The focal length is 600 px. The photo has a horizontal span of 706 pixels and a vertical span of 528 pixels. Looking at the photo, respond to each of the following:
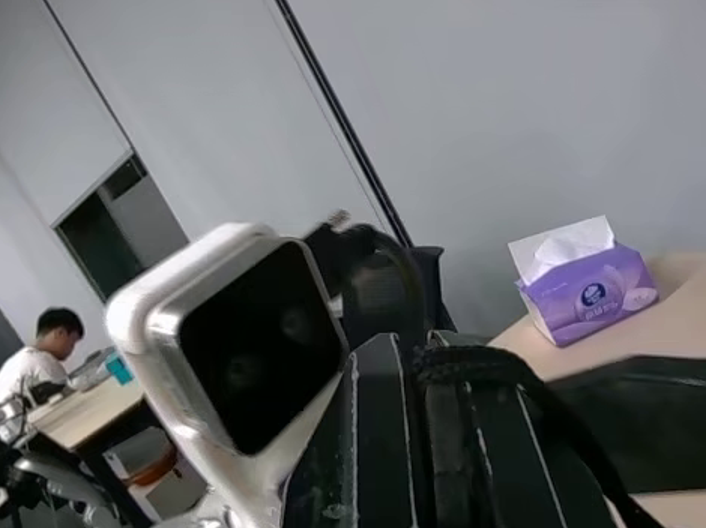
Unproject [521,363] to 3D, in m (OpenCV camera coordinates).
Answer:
(0.025, 0.015, 0.086)

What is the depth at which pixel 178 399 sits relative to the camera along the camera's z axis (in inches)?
5.24

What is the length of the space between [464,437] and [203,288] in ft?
0.271

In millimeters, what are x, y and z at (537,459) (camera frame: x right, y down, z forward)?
(21, 22, 65)

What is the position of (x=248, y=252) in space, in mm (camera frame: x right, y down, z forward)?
(-25, -3, 144)

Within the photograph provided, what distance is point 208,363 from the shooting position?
0.430 ft

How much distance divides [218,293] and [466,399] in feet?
0.250

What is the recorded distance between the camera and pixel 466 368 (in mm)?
79

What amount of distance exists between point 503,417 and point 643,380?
0.037 meters

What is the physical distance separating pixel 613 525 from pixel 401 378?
0.097 ft

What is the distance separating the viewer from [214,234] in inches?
6.02

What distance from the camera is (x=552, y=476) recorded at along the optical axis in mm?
63

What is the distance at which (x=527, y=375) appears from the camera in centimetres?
8.3

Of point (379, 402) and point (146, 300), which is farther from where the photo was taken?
point (146, 300)

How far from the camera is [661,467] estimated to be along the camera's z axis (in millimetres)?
98

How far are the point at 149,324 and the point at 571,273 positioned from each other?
56.8 centimetres

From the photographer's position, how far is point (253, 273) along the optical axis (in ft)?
0.465

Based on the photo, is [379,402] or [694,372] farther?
[694,372]

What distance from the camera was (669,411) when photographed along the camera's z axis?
0.094m
